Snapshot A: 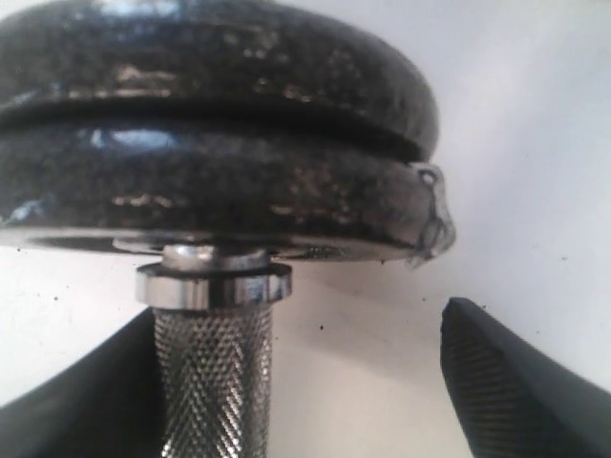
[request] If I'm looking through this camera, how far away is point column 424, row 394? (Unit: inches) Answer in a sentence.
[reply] Point column 424, row 394 lies at roughly 5.5 in from the camera.
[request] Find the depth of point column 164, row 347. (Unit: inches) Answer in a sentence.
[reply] Point column 164, row 347 appears at a camera distance of 3.3 in.
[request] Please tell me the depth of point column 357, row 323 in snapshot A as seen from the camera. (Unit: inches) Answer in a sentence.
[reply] The camera sees point column 357, row 323 in snapshot A at a depth of 5.7 in.
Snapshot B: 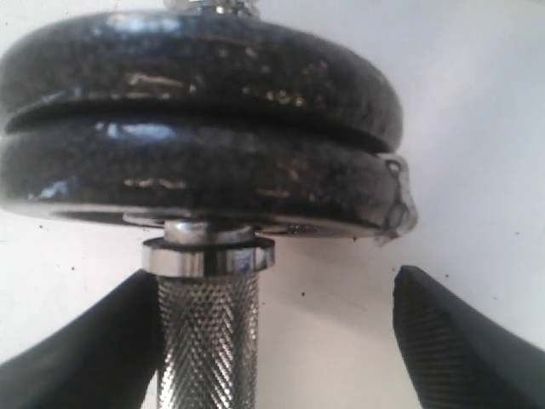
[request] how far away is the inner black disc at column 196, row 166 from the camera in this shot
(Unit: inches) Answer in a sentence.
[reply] The inner black disc at column 196, row 166 appears at a camera distance of 2.2 in.
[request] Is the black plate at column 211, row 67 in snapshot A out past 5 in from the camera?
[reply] no
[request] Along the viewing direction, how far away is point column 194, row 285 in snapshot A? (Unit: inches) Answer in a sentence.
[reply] Point column 194, row 285 in snapshot A lies at roughly 3.1 in from the camera.
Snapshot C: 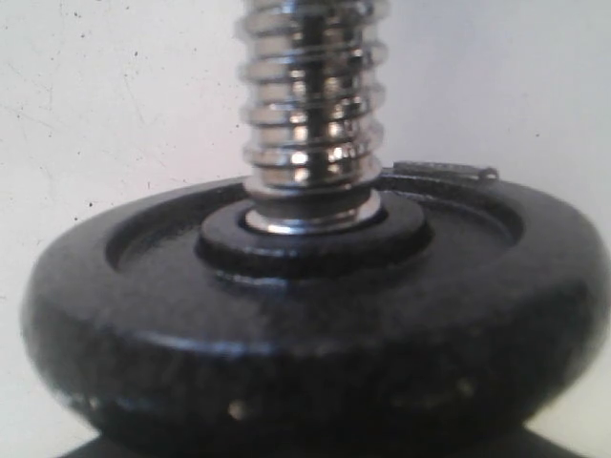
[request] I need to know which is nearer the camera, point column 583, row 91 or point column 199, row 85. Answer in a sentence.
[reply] In this photo, of point column 583, row 91 and point column 199, row 85, the one closer to the camera is point column 583, row 91.
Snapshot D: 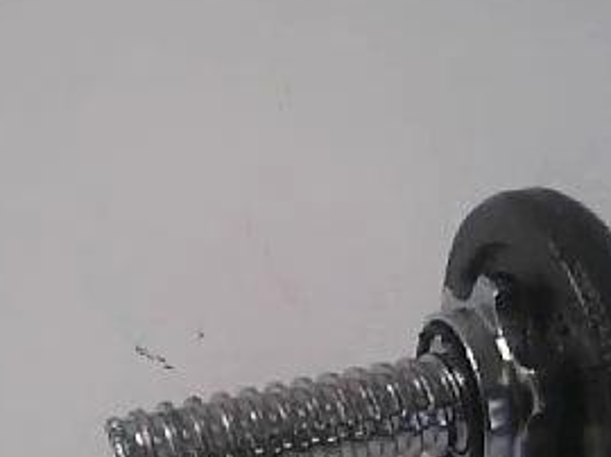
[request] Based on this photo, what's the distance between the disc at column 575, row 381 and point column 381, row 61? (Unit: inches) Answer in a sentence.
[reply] Taking depth into account, the disc at column 575, row 381 and point column 381, row 61 are 10.0 in apart.
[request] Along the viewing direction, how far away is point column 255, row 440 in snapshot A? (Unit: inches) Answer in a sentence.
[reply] From where the picture was taken, point column 255, row 440 in snapshot A is about 3.4 in away.
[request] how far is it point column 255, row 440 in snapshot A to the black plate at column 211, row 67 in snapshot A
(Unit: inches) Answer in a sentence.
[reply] Measured point to point, point column 255, row 440 in snapshot A and the black plate at column 211, row 67 in snapshot A are 2.6 in apart.
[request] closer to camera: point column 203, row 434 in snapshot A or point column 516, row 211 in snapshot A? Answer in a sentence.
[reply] Depth-wise, of point column 203, row 434 in snapshot A and point column 516, row 211 in snapshot A, the nearer is point column 203, row 434 in snapshot A.
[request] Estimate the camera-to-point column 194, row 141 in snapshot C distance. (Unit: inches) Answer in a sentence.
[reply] The estimated depth of point column 194, row 141 in snapshot C from the camera is 7.1 in.
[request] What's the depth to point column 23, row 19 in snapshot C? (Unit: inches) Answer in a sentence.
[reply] The range from the camera to point column 23, row 19 in snapshot C is 7.7 in.
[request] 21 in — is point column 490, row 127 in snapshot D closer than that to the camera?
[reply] yes
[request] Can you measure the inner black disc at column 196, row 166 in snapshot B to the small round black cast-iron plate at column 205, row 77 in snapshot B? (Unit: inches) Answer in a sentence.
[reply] Going straight from the inner black disc at column 196, row 166 in snapshot B to the small round black cast-iron plate at column 205, row 77 in snapshot B covers 0.5 in.
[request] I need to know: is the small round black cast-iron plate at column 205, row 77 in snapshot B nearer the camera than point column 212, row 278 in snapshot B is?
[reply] yes
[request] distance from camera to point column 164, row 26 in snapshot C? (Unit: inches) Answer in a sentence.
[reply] The estimated depth of point column 164, row 26 in snapshot C from the camera is 7.1 in.
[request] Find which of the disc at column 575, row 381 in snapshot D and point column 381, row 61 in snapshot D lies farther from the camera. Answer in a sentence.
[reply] Of the disc at column 575, row 381 in snapshot D and point column 381, row 61 in snapshot D, the one sitting further away is point column 381, row 61 in snapshot D.
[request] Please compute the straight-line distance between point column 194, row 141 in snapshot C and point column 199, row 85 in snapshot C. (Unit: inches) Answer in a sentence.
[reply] The straight-line distance between point column 194, row 141 in snapshot C and point column 199, row 85 in snapshot C is 0.8 in.
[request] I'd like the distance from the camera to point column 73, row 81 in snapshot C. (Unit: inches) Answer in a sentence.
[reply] Point column 73, row 81 in snapshot C appears at a camera distance of 7.6 in.
